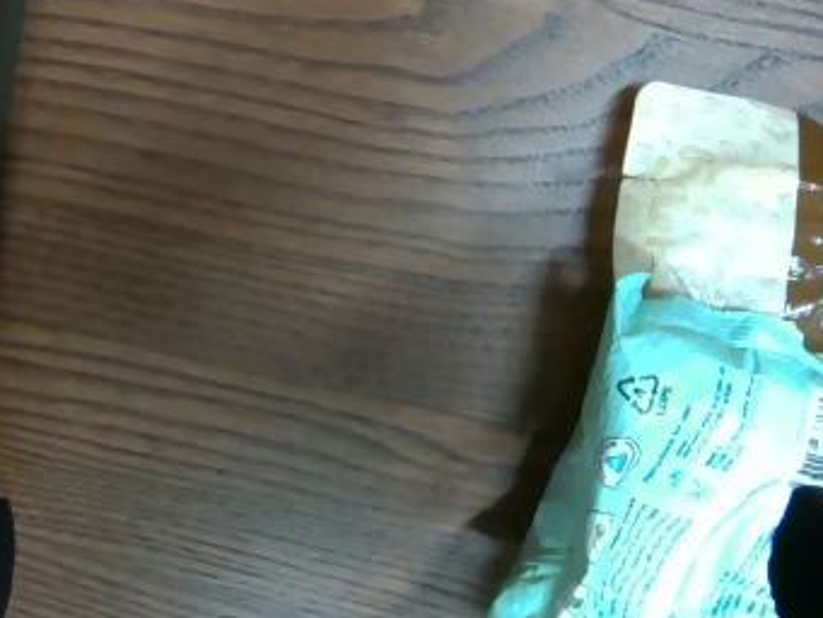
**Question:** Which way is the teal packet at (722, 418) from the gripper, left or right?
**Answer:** right

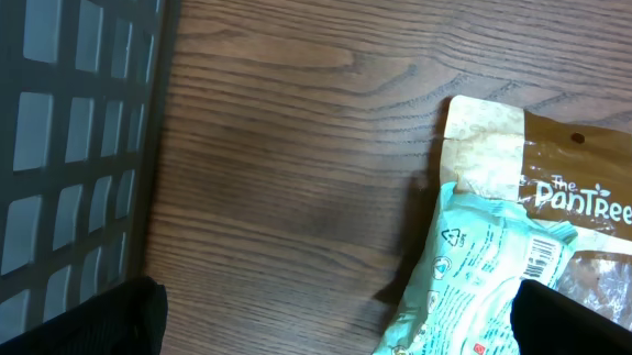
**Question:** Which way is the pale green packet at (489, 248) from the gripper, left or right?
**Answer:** right

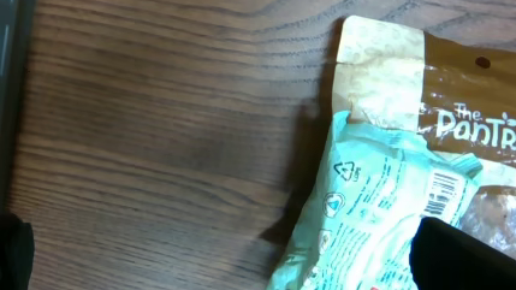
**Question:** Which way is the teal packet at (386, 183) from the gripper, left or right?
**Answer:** right

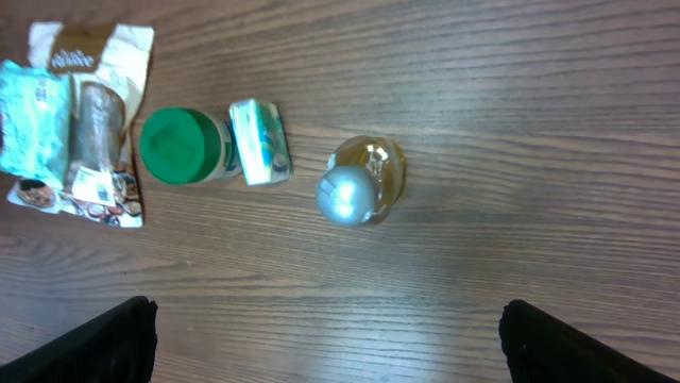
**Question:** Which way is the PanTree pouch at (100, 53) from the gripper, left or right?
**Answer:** left

